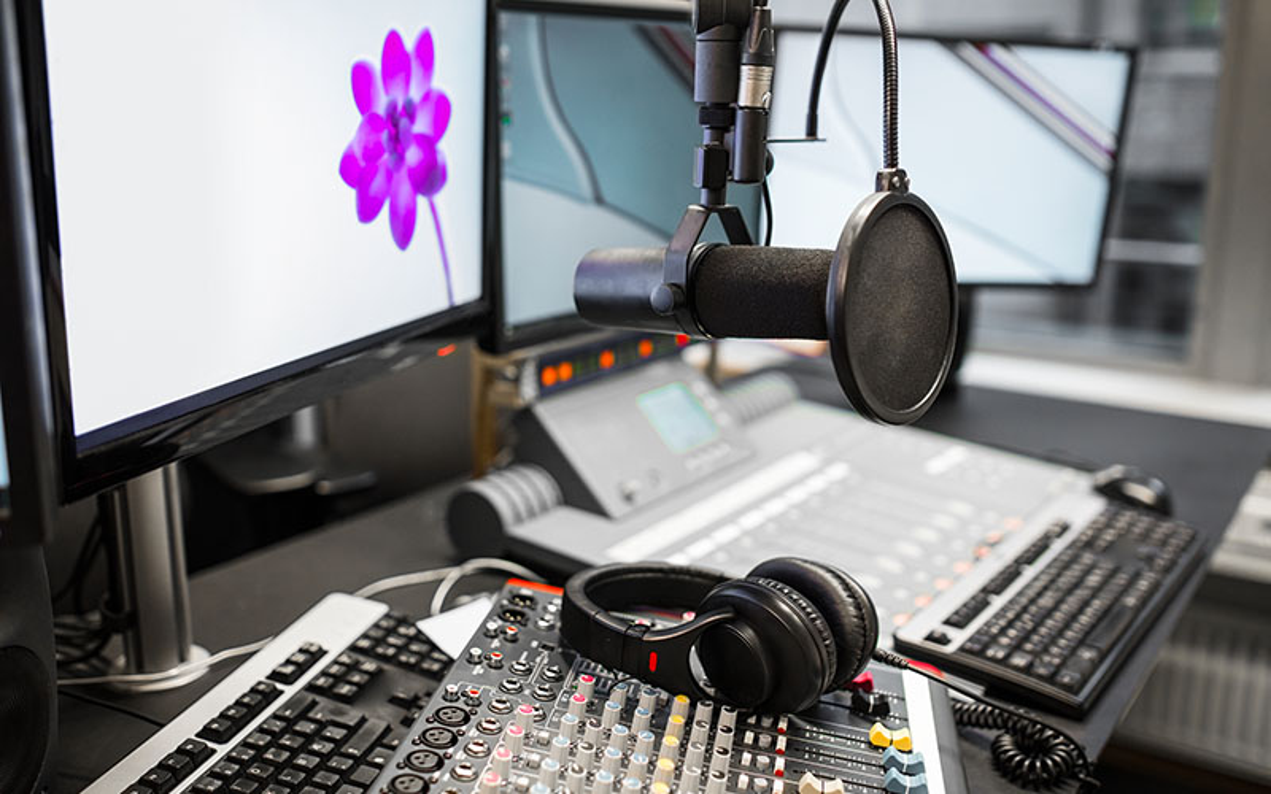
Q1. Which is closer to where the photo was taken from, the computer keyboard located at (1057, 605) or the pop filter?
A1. the pop filter

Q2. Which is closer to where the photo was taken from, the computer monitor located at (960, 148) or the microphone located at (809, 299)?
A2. the microphone

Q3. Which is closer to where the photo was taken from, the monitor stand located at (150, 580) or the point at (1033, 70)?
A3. the monitor stand located at (150, 580)

